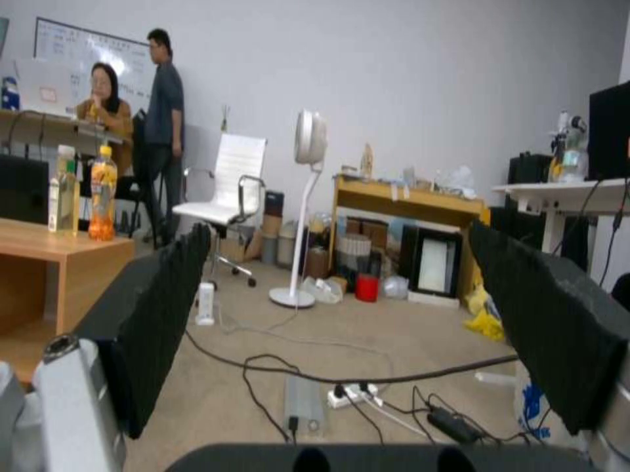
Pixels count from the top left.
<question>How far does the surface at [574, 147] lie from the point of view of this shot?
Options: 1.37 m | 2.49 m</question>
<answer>1.37 m</answer>
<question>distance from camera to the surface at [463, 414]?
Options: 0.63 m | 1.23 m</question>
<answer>1.23 m</answer>
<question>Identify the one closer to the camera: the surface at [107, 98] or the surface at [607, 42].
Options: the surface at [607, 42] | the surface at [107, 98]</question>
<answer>the surface at [107, 98]</answer>
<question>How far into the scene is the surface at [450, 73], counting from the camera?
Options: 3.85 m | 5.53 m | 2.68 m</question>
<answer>3.85 m</answer>
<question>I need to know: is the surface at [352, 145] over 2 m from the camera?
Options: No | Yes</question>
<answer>Yes</answer>
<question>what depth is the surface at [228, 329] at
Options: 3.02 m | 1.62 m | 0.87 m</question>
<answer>1.62 m</answer>
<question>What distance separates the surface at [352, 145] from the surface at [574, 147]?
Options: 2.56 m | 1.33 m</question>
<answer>2.56 m</answer>
